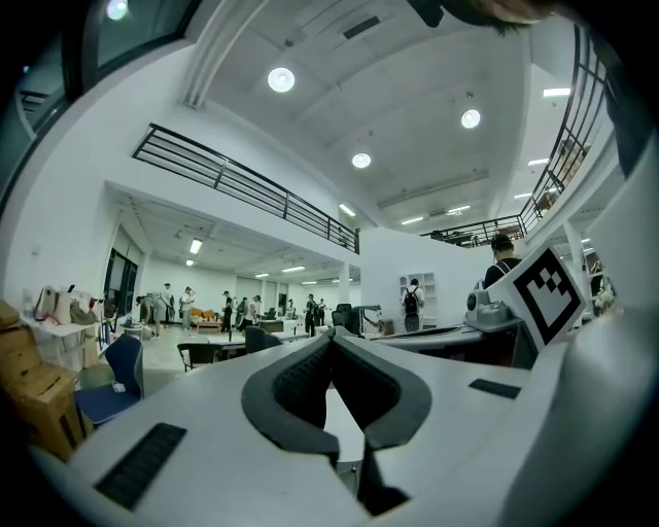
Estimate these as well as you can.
The surface at <367, 254> is how far from the surface at <367, 238>? No need to be exact. Write numbers in words.
Sixty-five centimetres

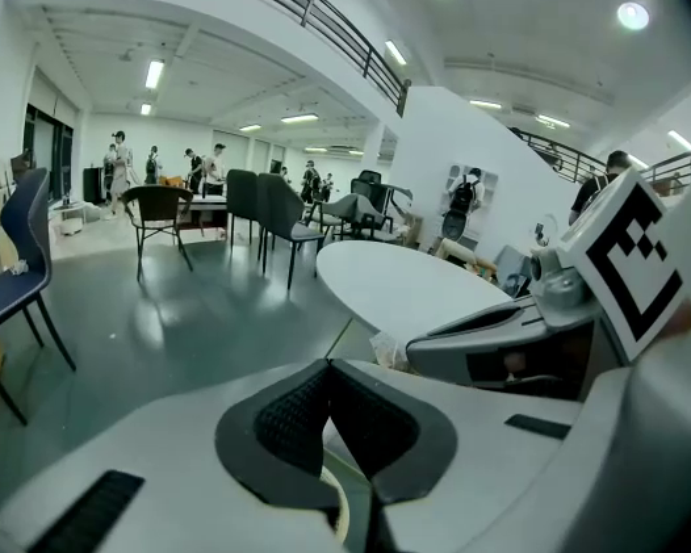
The surface at <381, 269> is how far from the surface at <306, 262>? No need to be exact. Write numbers in words.
One hundred eighty-two centimetres

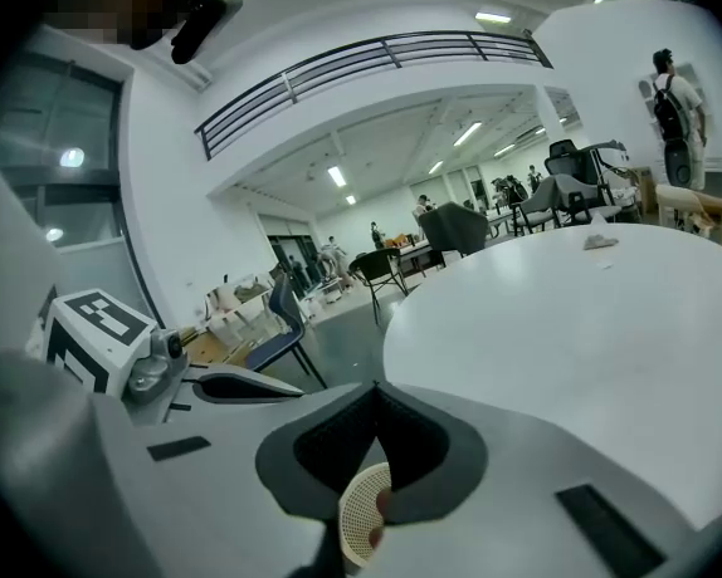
The surface at <477, 359> is how far from the surface at <224, 186>? No need to be exact. Write numbers in words.
Three hundred fifty centimetres

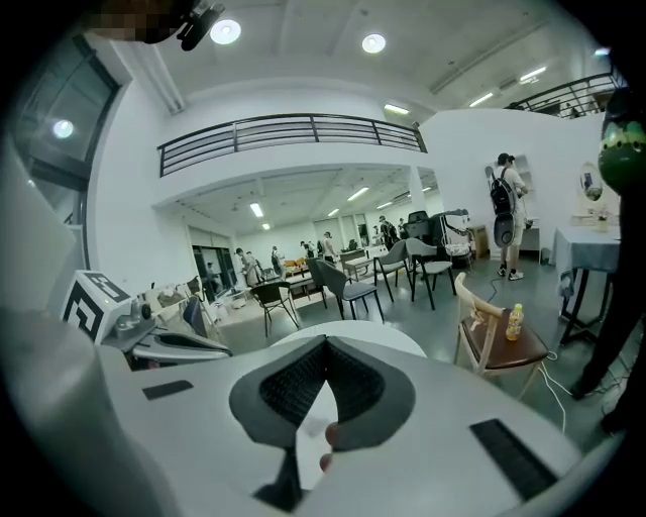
The surface at <191, 246> is how far from the surface at <331, 154>? No need to be exact. Write numbers in words.
Three hundred eighty-five centimetres

